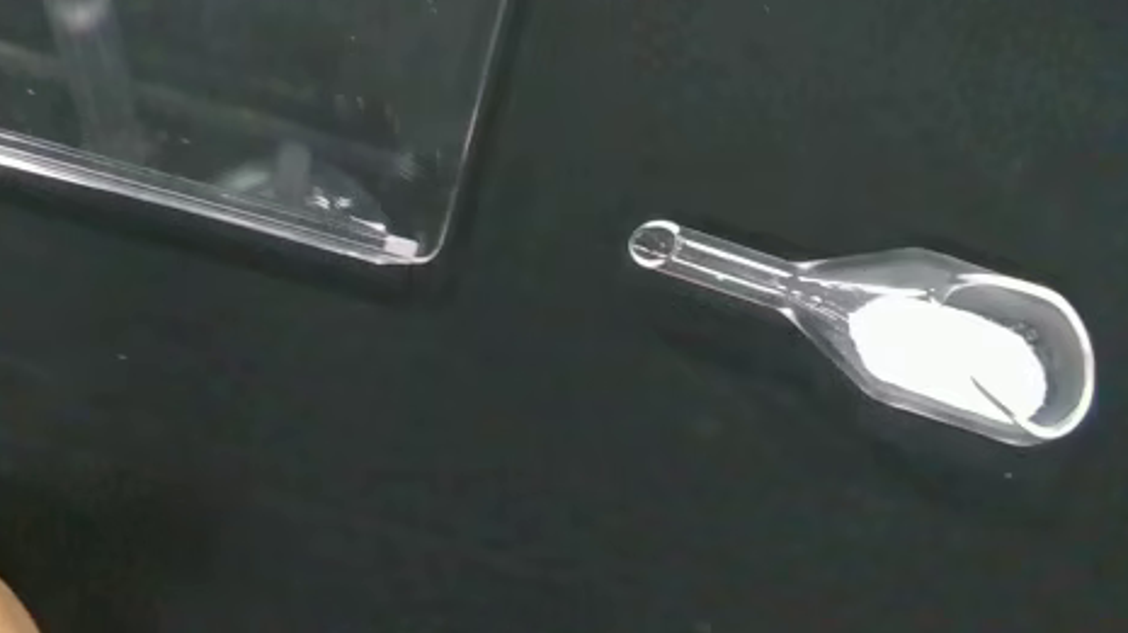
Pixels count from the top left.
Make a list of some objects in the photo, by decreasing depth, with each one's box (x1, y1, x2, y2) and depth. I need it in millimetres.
1. glass weighing scoop: [628, 221, 1094, 446]; 335 mm
2. white powder: [849, 296, 1048, 422]; 334 mm

